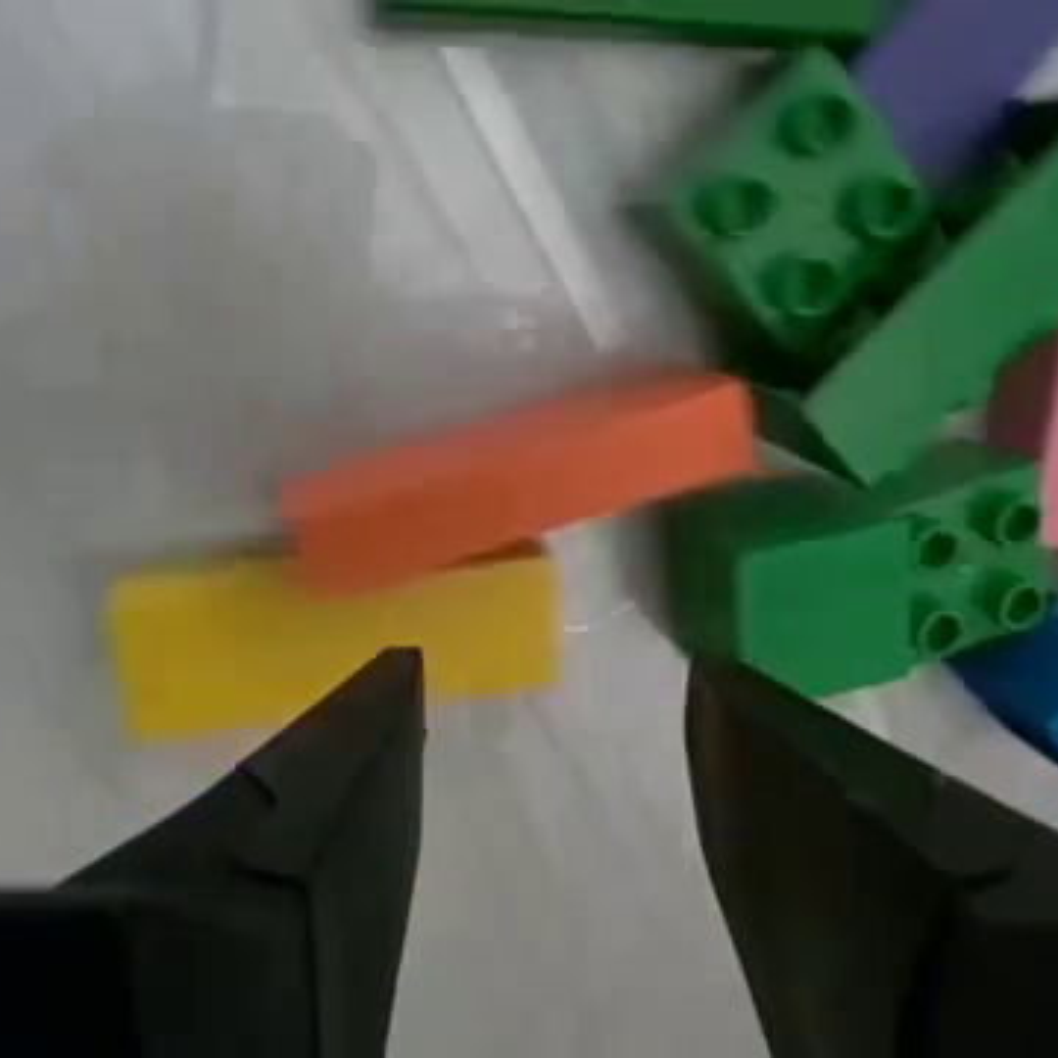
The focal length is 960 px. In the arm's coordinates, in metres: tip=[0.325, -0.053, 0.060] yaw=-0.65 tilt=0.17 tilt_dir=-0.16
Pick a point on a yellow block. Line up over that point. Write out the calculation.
Yellow block: at (330, 636)
Spot straight below the gripper: (492, 561)
Offset right in the image ~ -0.026 m
Offset up in the image ~ -0.012 m
Image right, in the arm's axes = (cos(yaw), sin(yaw)) = (cos(-0.65), sin(-0.65)) = (0.796, -0.605)
Image up, in the arm's axes = (-sin(yaw), cos(yaw)) = (0.605, 0.796)
Move = offset right * image right + offset up * image up = -0.026 * (0.796, -0.605) + (-0.012) * (0.605, 0.796) = (-0.028, 0.006) m
New position = tip + move = (0.325, -0.053) + (-0.028, 0.006) = (0.297, -0.047) m
Length of the move = sqrt((-0.028)**2 + 0.006**2) = 0.029 m
Lined up before the move (within 0.02 m)? 0.029 >= 0.02, so no
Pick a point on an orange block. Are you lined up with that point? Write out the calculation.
Orange block: at (515, 468)
Spot straight below the gripper: (492, 561)
Offset right in the image ~ 0.002 m
Offset up in the image ~ 0.017 m
Image right, in the arm's axes = (cos(yaw), sin(yaw)) = (cos(-0.65), sin(-0.65)) = (0.796, -0.605)
Image up, in the arm's axes = (-sin(yaw), cos(yaw)) = (0.605, 0.796)
Move = offset right * image right + offset up * image up = 0.002 * (0.796, -0.605) + 0.017 * (0.605, 0.796) = (0.012, 0.012) m
New position = tip + move = (0.325, -0.053) + (0.012, 0.012) = (0.337, -0.041) m
Length of the move = sqrt(0.012**2 + 0.012**2) = 0.017 m
Lined up (within 0.02 m)? 0.017 < 0.02, so yes
